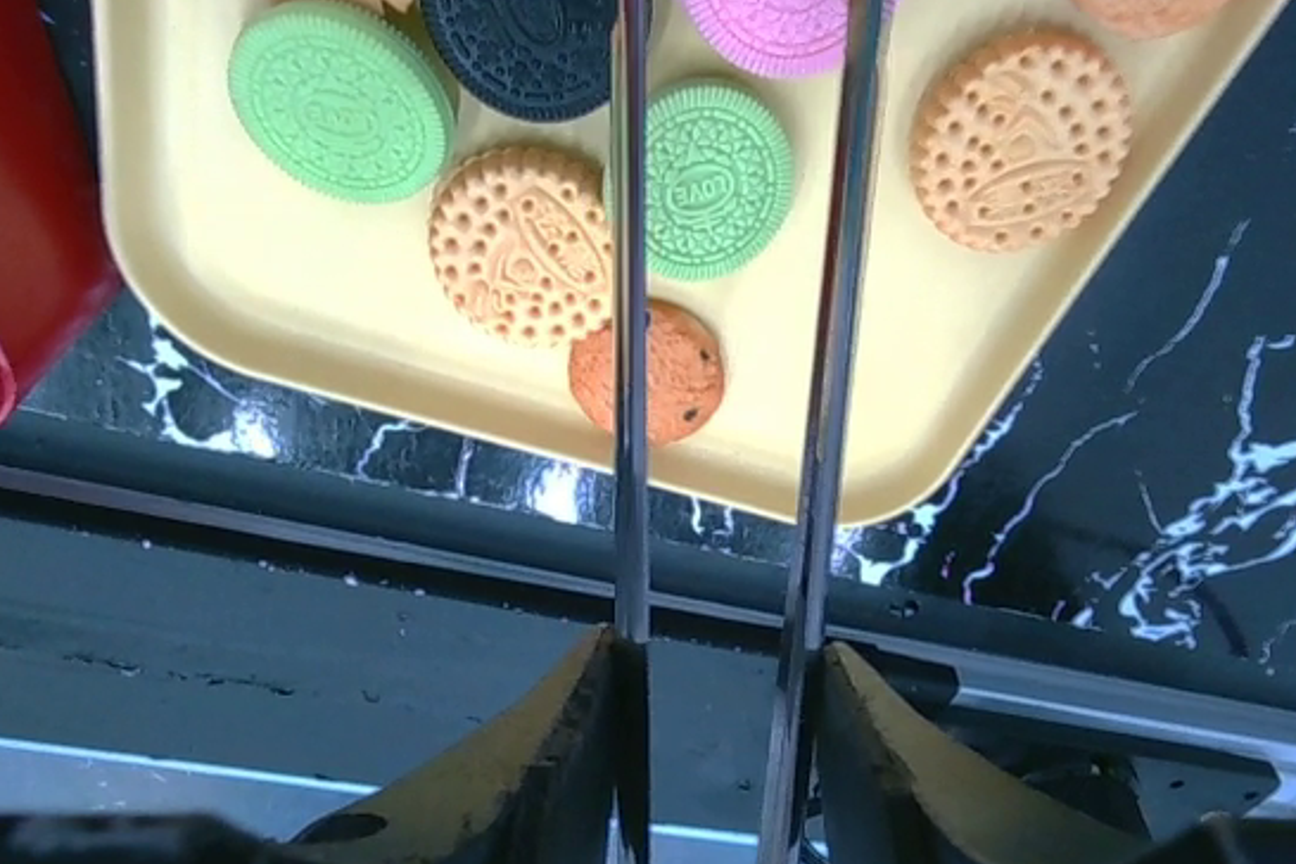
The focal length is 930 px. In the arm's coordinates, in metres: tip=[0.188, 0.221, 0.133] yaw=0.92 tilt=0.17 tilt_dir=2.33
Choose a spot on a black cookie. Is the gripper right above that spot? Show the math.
Black cookie: pixel (521, 24)
Going straight down, the gripper lands at: (707, 308)
Offset right in the image ≈ -0.036 m
Offset up in the image ≈ 0.071 m
Image right, in the arm's axes = (cos(yaw), sin(yaw)) = (cos(0.92), sin(0.92)) = (0.606, 0.796)
Image up, in the arm's axes = (-sin(yaw), cos(yaw)) = (-0.796, 0.606)
Move = offset right * image right + offset up * image up = -0.036 * (0.606, 0.796) + 0.071 * (-0.796, 0.606) = (-0.078, 0.014) m
Target = tip + move = (0.188, 0.221) + (-0.078, 0.014) = (0.110, 0.235) m
Distance to move = sqrt((-0.078)^2 + 0.014^2) = 0.079 m
Lined up (within 0.02 m)? 0.079 >= 0.02, so no
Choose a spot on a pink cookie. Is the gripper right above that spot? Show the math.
Pink cookie: pixel (770, 13)
Going straight down, the gripper lands at: (707, 308)
Offset right in the image ≈ 0.013 m
Offset up in the image ≈ 0.072 m
Image right, in the arm's axes = (cos(yaw), sin(yaw)) = (cos(0.92), sin(0.92)) = (0.606, 0.796)
Image up, in the arm's axes = (-sin(yaw), cos(yaw)) = (-0.796, 0.606)
Move = offset right * image right + offset up * image up = 0.013 * (0.606, 0.796) + 0.072 * (-0.796, 0.606) = (-0.049, 0.054) m
Target = tip + move = (0.188, 0.221) + (-0.049, 0.054) = (0.139, 0.275) m
Distance to move = sqrt((-0.049)^2 + 0.054^2) = 0.073 m
Lined up (within 0.02 m)? 0.073 >= 0.02, so no
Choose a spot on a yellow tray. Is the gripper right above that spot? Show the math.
Yellow tray: pixel (300, 288)
Going straight down, the gripper lands at: (707, 308)
Offset right in the image ≈ -0.102 m
Offset up in the image ≈ 0.009 m
Image right, in the arm's axes = (cos(yaw), sin(yaw)) = (cos(0.92), sin(0.92)) = (0.606, 0.796)
Image up, in the arm's axes = (-sin(yaw), cos(yaw)) = (-0.796, 0.606)
Move = offset right * image right + offset up * image up = -0.102 * (0.606, 0.796) + 0.009 * (-0.796, 0.606) = (-0.069, -0.076) m
Target = tip + move = (0.188, 0.221) + (-0.069, -0.076) = (0.119, 0.145) m
Distance to move = sqrt((-0.069)^2 + (-0.076)^2) = 0.103 m
Lined up (within 0.02 m)? 0.103 >= 0.02, so no
